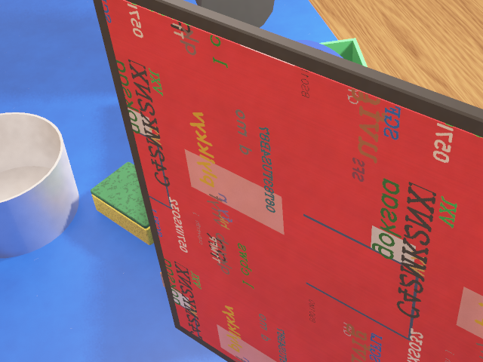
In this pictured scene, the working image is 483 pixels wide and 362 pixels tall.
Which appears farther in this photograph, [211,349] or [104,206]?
[104,206]

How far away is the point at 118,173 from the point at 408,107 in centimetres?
66.8

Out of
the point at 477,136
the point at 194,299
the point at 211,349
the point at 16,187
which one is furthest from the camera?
the point at 16,187

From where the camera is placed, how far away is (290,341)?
562mm

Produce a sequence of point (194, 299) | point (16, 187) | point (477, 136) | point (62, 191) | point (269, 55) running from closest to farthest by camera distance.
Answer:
point (477, 136)
point (269, 55)
point (194, 299)
point (62, 191)
point (16, 187)

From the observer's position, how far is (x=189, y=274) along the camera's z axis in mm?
606

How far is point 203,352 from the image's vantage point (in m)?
0.81

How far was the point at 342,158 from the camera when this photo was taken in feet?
1.30

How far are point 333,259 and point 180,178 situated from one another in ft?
0.41

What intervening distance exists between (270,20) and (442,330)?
90.5 cm

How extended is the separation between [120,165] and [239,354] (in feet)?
1.52

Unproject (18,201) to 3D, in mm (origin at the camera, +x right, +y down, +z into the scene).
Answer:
(-258, 24, 876)

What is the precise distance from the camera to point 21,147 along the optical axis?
3.350 ft

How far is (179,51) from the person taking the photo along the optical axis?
43.2cm

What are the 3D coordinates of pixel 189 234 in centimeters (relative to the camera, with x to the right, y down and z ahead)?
(-3.9, 4.0, 56.2)

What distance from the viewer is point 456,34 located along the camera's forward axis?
9.192 feet

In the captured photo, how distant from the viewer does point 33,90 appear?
3.864ft

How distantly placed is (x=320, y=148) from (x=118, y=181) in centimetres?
59.0

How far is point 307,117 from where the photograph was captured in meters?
0.39

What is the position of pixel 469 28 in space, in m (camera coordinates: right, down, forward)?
(0.850, -0.571, 2.822)

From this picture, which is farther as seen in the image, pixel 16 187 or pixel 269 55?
pixel 16 187

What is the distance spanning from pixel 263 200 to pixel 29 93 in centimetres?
79.6
